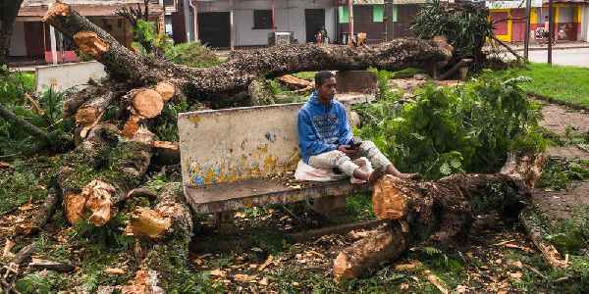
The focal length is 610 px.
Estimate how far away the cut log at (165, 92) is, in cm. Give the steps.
Opposite edges: (159, 82), (171, 98)
Actual size ≈ 30.0 cm
Size in pixels = sqrt((171 - 159)^2 + (98 - 82)^2) = 20 px
Depth = focal length * actual size / size in pixels = 610 * 30.0 / 20 = 915.0 cm
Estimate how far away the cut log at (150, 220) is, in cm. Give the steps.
Opposite edges: (129, 222), (171, 222)
Actual size ≈ 33.1 cm
Size in pixels = 171 - 129 = 42 px
Depth = focal length * actual size / size in pixels = 610 * 33.1 / 42 = 480.7 cm
